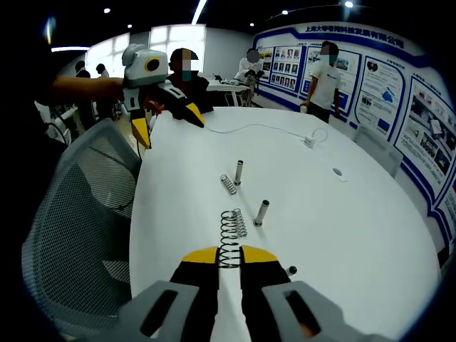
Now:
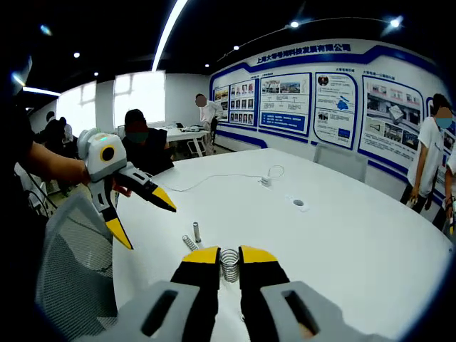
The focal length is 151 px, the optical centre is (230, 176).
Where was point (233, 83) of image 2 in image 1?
[278, 45]
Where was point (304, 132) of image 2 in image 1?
[345, 110]
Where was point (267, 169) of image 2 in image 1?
[311, 130]
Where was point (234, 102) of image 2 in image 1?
[278, 65]
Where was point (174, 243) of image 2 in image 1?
[210, 183]
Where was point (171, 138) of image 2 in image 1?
[208, 88]
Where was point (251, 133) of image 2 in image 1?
[291, 98]
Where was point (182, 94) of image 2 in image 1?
[222, 49]
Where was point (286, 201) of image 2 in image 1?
[325, 166]
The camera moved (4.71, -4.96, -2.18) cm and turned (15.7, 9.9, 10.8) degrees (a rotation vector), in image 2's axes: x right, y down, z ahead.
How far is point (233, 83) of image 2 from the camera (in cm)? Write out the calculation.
In image 1: (278, 45)
Lens distortion: too large to triangulate
Depth by eye ≈ 334.4 cm
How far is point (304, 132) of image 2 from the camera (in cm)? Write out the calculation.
In image 1: (345, 110)
Lens distortion: too large to triangulate
Depth by eye ≈ 212.6 cm
